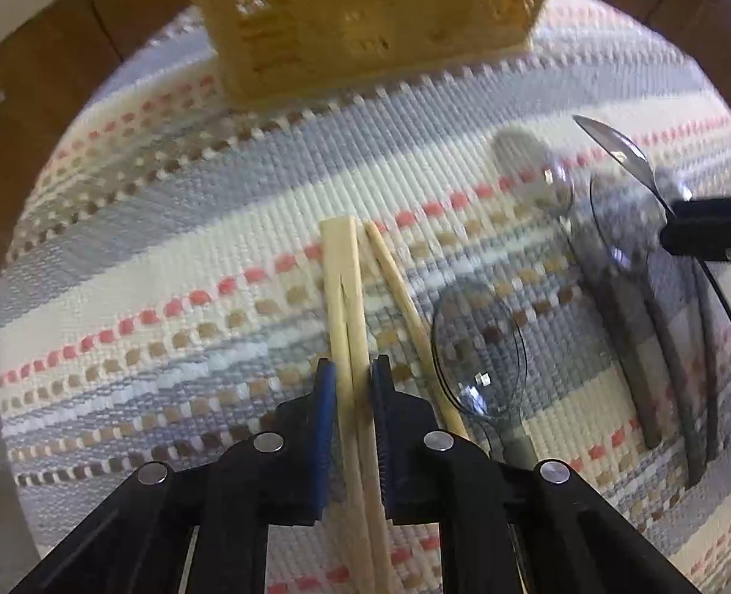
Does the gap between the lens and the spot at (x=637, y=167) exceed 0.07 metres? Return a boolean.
true
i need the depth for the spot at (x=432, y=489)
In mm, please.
~71 millimetres
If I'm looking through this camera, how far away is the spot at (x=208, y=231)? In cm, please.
~15.1 centimetres
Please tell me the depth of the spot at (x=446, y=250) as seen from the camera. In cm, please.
~14.9 centimetres
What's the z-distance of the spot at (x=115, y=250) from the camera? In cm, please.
~14.8 centimetres
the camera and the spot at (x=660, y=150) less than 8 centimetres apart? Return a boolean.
false
